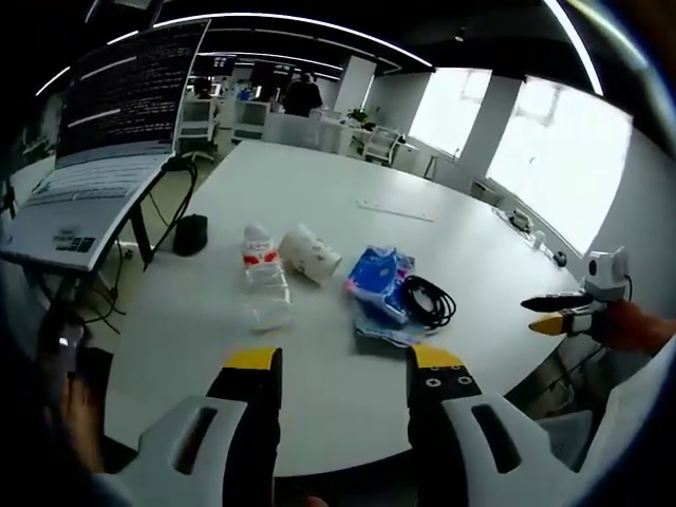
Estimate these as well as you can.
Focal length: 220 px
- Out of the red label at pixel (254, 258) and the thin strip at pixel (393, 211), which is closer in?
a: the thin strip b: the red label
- b
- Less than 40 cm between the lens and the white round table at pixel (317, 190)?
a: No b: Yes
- a
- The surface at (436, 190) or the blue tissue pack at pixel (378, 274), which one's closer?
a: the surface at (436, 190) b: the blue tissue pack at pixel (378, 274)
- b
